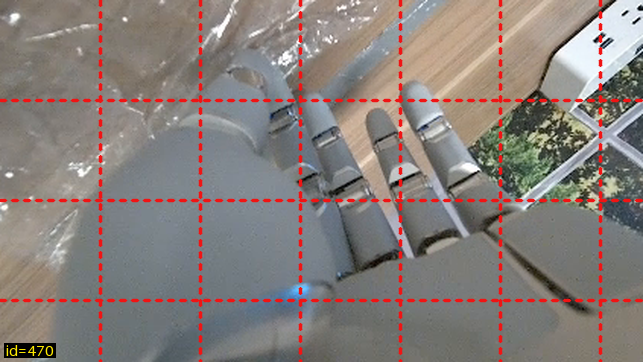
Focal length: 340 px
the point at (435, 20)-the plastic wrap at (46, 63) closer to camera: the plastic wrap at (46, 63)
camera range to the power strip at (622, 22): 31.7 centimetres
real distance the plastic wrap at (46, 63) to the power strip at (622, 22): 45.0 centimetres
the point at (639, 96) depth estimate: 36.2 centimetres
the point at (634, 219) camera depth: 33.2 centimetres
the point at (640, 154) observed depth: 34.5 centimetres
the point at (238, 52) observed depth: 14.0 centimetres
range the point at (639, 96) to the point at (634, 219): 13.4 centimetres
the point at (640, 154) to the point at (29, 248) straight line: 51.1 centimetres
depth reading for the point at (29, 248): 15.8 centimetres
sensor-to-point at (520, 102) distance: 40.4 centimetres
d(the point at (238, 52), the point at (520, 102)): 38.7 centimetres
